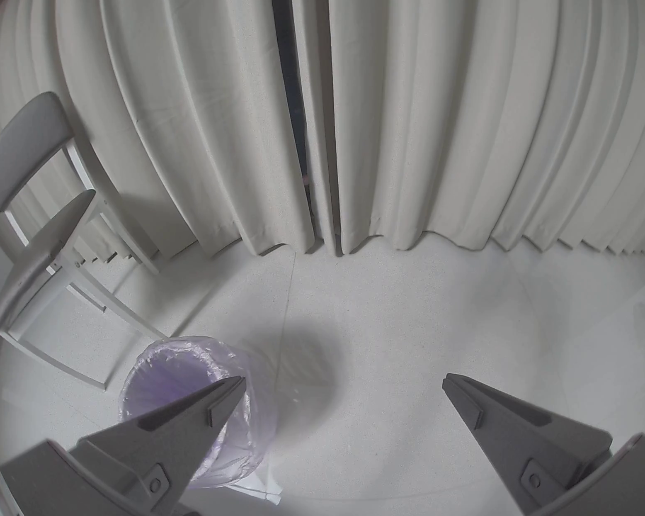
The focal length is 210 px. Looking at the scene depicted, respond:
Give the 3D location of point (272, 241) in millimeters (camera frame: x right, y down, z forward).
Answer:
(-178, -58, 753)

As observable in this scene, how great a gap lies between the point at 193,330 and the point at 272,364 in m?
0.289

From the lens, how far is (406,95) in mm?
398

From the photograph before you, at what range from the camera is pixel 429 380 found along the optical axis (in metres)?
0.427

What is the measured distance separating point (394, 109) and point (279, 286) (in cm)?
58.7

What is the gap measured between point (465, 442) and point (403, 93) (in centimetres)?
80.0

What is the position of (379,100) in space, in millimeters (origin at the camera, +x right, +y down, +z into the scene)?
(124, -368, 425)

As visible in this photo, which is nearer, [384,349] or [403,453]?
[403,453]

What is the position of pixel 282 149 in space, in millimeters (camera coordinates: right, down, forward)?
(-98, -255, 481)

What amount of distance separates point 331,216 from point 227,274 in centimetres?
42.3

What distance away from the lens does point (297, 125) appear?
18.68 inches

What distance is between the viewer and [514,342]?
0.435 metres

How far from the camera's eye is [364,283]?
2.102 ft

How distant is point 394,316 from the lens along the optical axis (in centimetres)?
55.5

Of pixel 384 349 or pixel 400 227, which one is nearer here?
pixel 384 349

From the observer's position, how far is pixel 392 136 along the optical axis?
0.482 metres

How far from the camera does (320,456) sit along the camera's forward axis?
350mm

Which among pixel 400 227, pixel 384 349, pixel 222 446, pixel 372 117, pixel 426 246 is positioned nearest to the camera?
pixel 222 446

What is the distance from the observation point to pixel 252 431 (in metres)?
0.245

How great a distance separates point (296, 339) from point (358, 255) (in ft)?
1.121

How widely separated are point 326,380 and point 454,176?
64.2 centimetres

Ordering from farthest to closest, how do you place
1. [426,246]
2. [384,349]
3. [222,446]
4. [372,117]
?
[426,246], [384,349], [372,117], [222,446]

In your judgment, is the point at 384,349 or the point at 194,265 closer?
the point at 384,349
